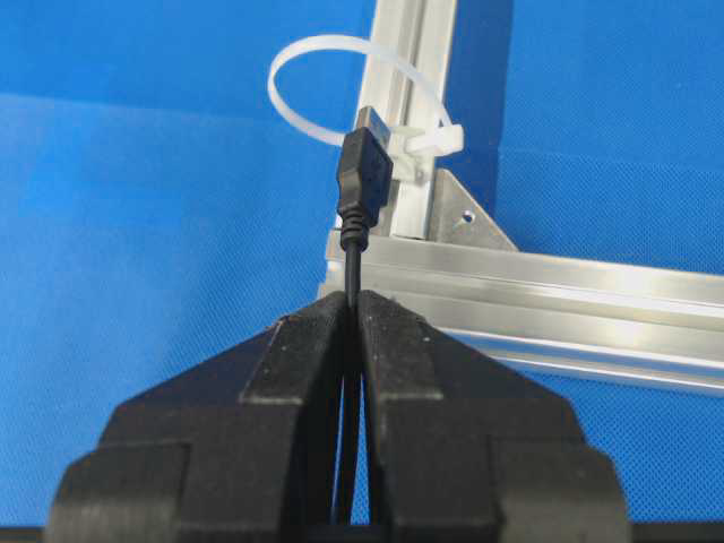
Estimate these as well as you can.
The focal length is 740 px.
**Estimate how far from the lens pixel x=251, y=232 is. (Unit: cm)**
Roughly 26.5 cm.

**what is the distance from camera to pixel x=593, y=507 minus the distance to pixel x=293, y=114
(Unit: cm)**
Roughly -16.0 cm.

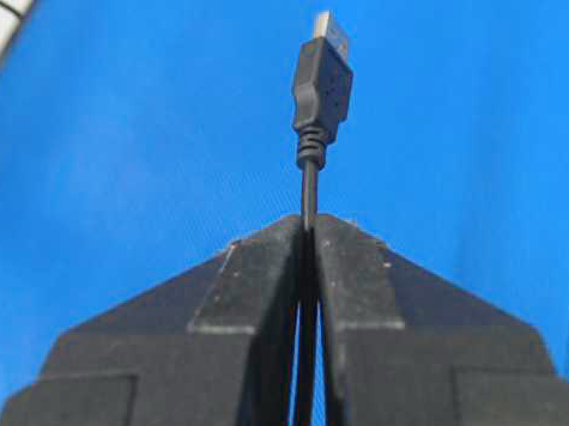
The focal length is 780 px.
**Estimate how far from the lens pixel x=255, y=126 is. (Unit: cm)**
Roughly 26.7 cm.

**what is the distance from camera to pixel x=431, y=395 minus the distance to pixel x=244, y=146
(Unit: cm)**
Roughly -19.1 cm.

